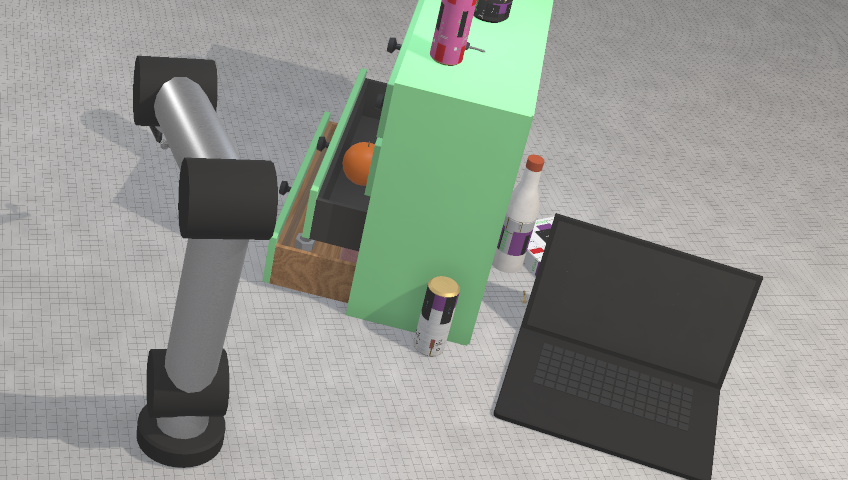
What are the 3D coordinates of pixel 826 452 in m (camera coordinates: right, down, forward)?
(0.669, 0.353, 2.268)

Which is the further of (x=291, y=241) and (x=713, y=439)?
(x=291, y=241)

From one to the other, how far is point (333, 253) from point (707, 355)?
26.48 inches

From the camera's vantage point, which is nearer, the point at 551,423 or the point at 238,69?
the point at 551,423

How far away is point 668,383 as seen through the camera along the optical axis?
2.313 meters

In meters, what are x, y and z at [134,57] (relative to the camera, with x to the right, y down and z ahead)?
(-0.609, -0.384, 2.871)

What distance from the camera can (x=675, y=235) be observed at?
8.932 ft

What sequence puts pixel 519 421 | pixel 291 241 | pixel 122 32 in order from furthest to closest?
1. pixel 122 32
2. pixel 291 241
3. pixel 519 421

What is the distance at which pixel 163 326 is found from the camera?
2.196 metres

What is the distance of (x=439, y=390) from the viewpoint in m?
2.202

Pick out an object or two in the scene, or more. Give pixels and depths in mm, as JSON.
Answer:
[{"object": "bottle", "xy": [519, 219], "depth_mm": 2436}]

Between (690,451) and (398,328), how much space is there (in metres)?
0.522

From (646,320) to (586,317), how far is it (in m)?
0.101

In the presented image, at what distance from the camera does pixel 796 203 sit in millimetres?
2922

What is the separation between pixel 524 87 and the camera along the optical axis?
2.125 m

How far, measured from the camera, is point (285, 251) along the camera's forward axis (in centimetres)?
228.0

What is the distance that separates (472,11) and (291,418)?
0.681 metres

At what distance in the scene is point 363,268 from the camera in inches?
88.65
